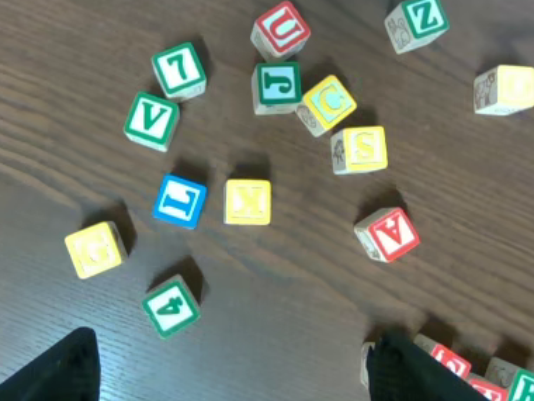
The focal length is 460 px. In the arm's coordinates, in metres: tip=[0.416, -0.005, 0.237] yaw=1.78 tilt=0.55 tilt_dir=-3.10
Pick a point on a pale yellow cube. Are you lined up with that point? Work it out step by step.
Pale yellow cube: at (360, 142)
Where the gripper would land: (194, 267)
Error right in the picture ≈ 0.115 m
Error up in the picture ≈ 0.089 m
Picture right, in the arm's axes = (cos(yaw), sin(yaw)) = (cos(1.78), sin(1.78)) = (-0.208, 0.978)
Picture up, in the arm's axes = (-sin(yaw), cos(yaw)) = (-0.978, -0.208)
Move = error right * picture right + error up * picture up = 0.115 * (-0.208, 0.978) + 0.089 * (-0.978, -0.208) = (-0.111, 0.094) m
New position = tip + move = (0.416, -0.005) + (-0.111, 0.094) = (0.305, 0.089) m
Distance to move = sqrt((-0.111)^2 + 0.094^2) = 0.145 m
Lined up (within 0.02 m)? 0.145 >= 0.02, so no
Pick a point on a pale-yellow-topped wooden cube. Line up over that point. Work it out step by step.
Pale-yellow-topped wooden cube: at (506, 85)
Where the gripper would land: (194, 267)
Error right in the picture ≈ 0.225 m
Error up in the picture ≈ 0.135 m
Picture right, in the arm's axes = (cos(yaw), sin(yaw)) = (cos(1.78), sin(1.78)) = (-0.208, 0.978)
Picture up, in the arm's axes = (-sin(yaw), cos(yaw)) = (-0.978, -0.208)
Move = error right * picture right + error up * picture up = 0.225 * (-0.208, 0.978) + 0.135 * (-0.978, -0.208) = (-0.179, 0.192) m
New position = tip + move = (0.416, -0.005) + (-0.179, 0.192) = (0.237, 0.187) m
Distance to move = sqrt((-0.179)^2 + 0.192^2) = 0.262 m
Lined up to begin with (within 0.02 m)? 0.262 >= 0.02, so no
